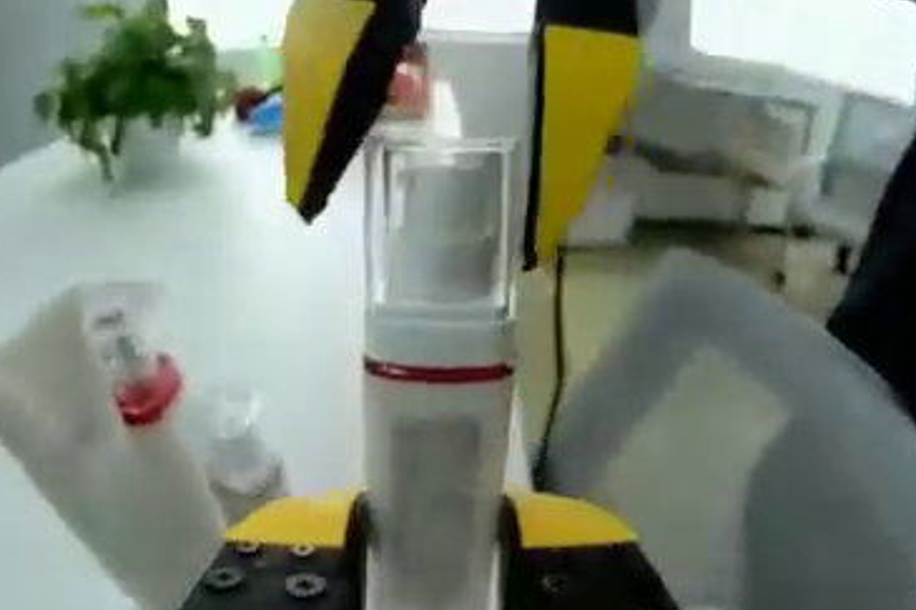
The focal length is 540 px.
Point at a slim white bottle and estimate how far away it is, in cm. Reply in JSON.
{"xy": [440, 254], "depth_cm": 8.9}
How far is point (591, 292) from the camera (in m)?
2.01
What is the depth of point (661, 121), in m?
2.08
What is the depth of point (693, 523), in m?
0.23
